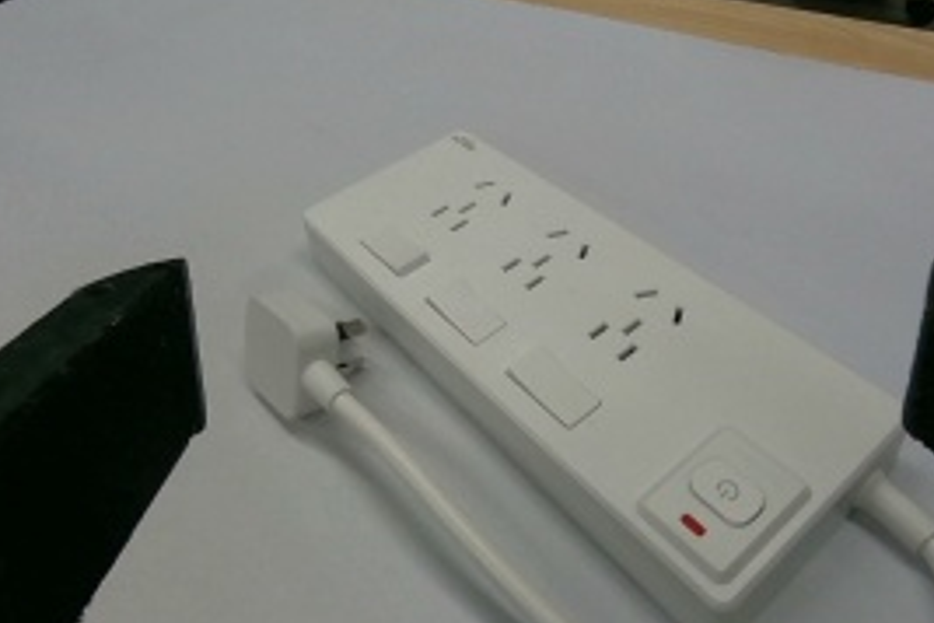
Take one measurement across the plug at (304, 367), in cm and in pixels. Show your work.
Actual size ≈ 3.8 cm
Edges: (304, 299), (304, 414)
Size in pixels = 414 - 299 = 115 px
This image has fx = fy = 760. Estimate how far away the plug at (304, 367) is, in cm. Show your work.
Distance = focal length · actual size / size in pixels = 760 · 3.8 / 115 = 25.1 cm
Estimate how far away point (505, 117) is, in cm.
39.5
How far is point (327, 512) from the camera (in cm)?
23.4
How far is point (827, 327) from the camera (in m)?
0.270
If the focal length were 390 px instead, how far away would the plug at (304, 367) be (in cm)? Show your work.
Distance = focal length · actual size / size in pixels = 390 · 3.8 / 115 = 12.9 cm
